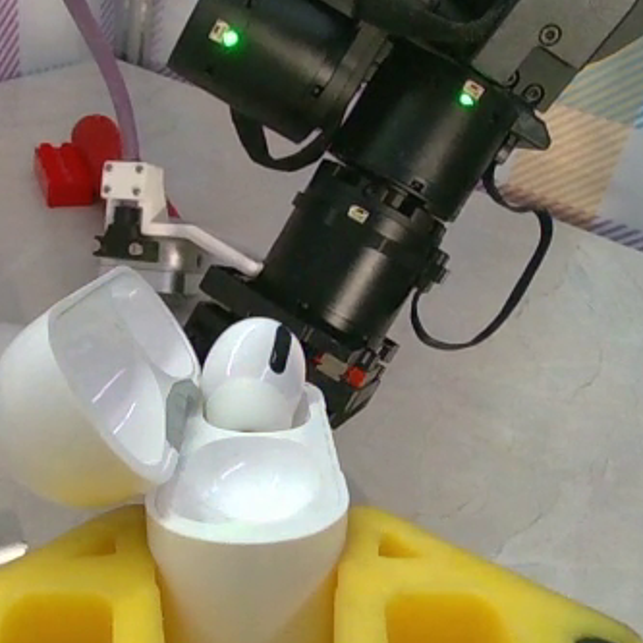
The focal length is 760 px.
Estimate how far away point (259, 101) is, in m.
0.268
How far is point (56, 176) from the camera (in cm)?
54.3
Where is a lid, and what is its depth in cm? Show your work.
Pixel: (85, 381)
Edges: (46, 314), (152, 487)
Apparent size = √((152 - 46)² + (487 - 314)²) = 203 px
Physical size ≈ 1.9 cm
Depth = focal length · physical size / apparent size = 760 · 1.9 / 203 = 7.1 cm
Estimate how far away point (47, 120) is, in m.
0.682
